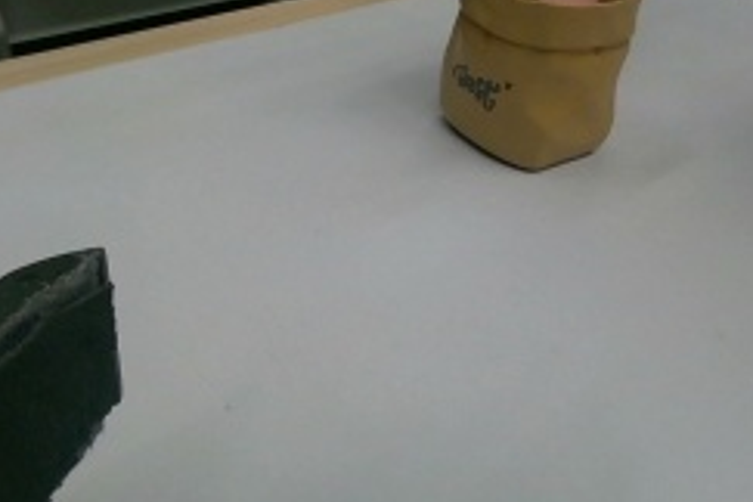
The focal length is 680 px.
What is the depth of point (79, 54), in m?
0.451
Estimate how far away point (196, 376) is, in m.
0.205
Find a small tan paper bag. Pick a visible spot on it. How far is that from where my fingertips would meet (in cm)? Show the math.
Where the fingertips would meet: pixel (441, 273), depth ≈ 11.4 cm
Small tan paper bag: pixel (537, 54), depth ≈ 27.7 cm
Ahead = object depth - fingertip depth = 27.7 - 11.4 = 16.3 cm
Right of the fingertips ≈ 5.4 cm
Down from the fingertips ≈ -8.0 cm
Straight-line distance = √(ahead² + right² + down²) = √(16.3² + 5.4² + (-8.0)²) = 18.9 cm
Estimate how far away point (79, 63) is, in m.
0.438
